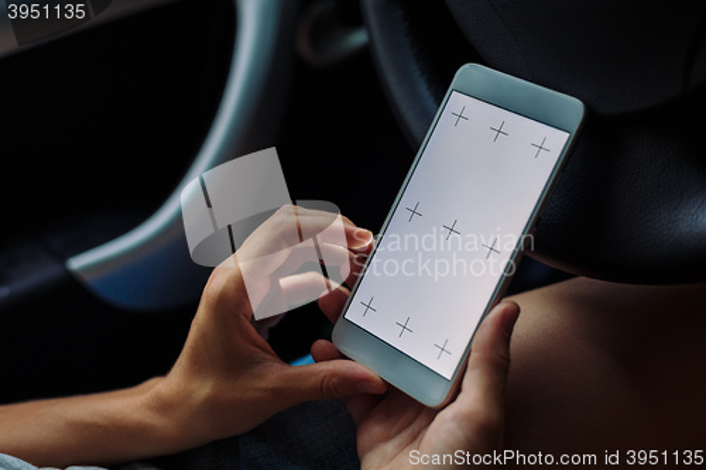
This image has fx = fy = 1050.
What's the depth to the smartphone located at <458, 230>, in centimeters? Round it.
Maybe 43 centimetres.

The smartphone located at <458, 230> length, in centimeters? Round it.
13 centimetres or so.

